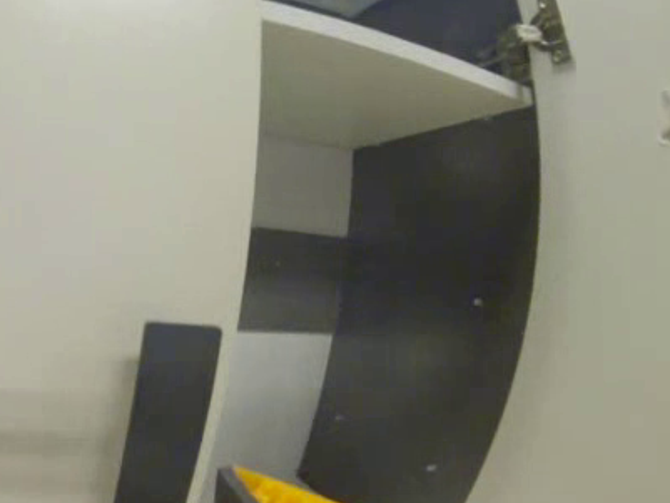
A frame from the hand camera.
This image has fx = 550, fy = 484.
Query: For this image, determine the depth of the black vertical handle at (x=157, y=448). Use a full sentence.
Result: The black vertical handle at (x=157, y=448) sits 7.5 in from the camera.
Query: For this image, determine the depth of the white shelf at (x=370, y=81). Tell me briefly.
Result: The white shelf at (x=370, y=81) sits 15.5 in from the camera.
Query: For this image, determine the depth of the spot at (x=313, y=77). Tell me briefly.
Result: The spot at (x=313, y=77) sits 15.3 in from the camera.
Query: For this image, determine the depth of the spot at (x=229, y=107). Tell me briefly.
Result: The spot at (x=229, y=107) sits 9.4 in from the camera.
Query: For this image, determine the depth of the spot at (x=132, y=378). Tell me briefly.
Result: The spot at (x=132, y=378) sits 8.4 in from the camera.
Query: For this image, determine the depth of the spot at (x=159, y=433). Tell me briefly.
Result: The spot at (x=159, y=433) sits 7.5 in from the camera.
